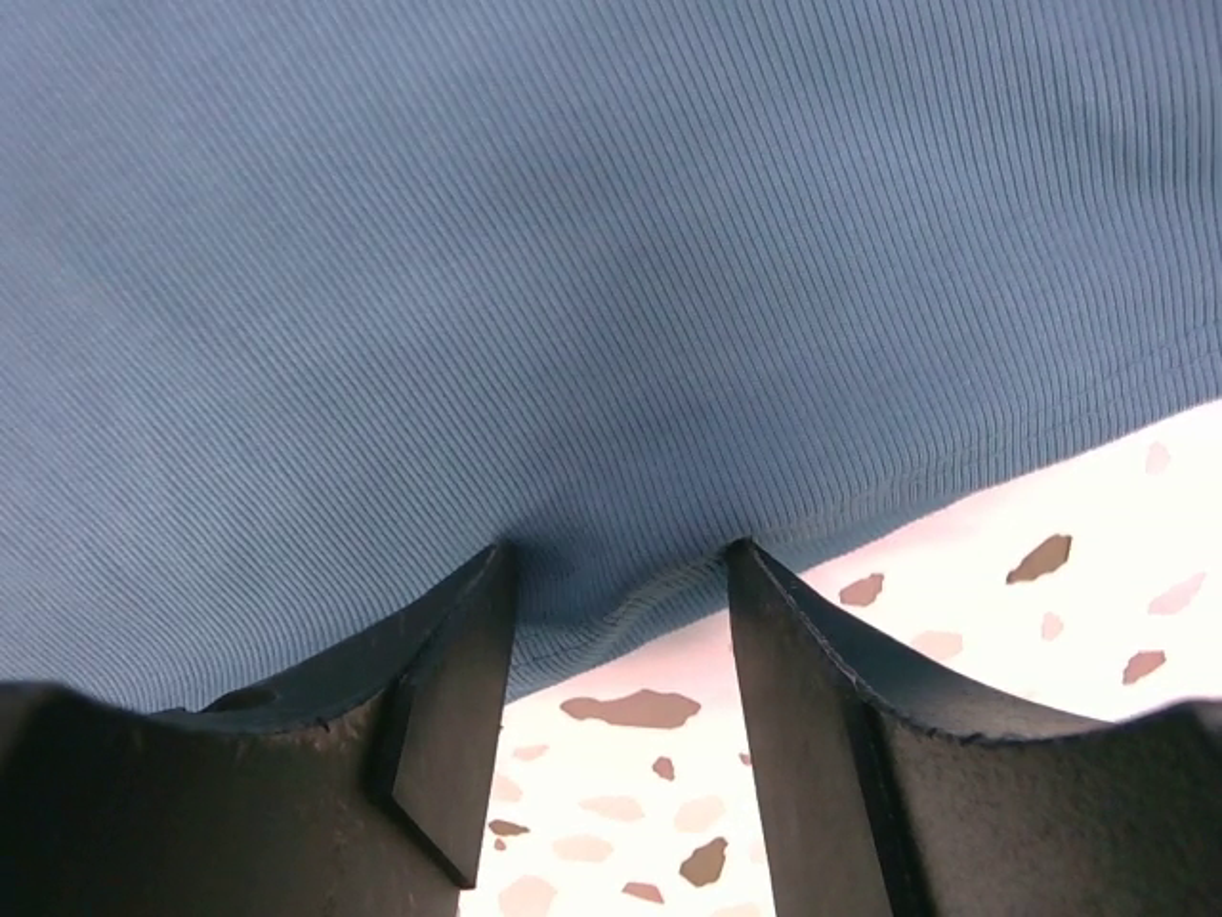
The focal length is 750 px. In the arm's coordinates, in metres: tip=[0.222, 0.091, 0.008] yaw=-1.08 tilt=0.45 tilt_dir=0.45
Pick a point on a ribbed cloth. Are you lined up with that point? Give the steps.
Ribbed cloth: at (384, 287)
Spot straight below the gripper: (619, 550)
Error right in the image ≈ -0.041 m
Error up in the image ≈ 0.053 m
Image right, in the arm's axes = (cos(yaw), sin(yaw)) = (cos(-1.08), sin(-1.08)) = (0.471, -0.882)
Image up, in the arm's axes = (-sin(yaw), cos(yaw)) = (0.882, 0.471)
Move = error right · image right + error up · image up = -0.041 · (0.471, -0.882) + 0.053 · (0.882, 0.471) = (0.027, 0.061) m
Target = tip + move = (0.222, 0.091) + (0.027, 0.061) = (0.249, 0.152) m
Length of the move = √(0.027² + 0.061²) = 0.067 m
Lined up (within 0.02 m)? 0.067 ≥ 0.02, so no
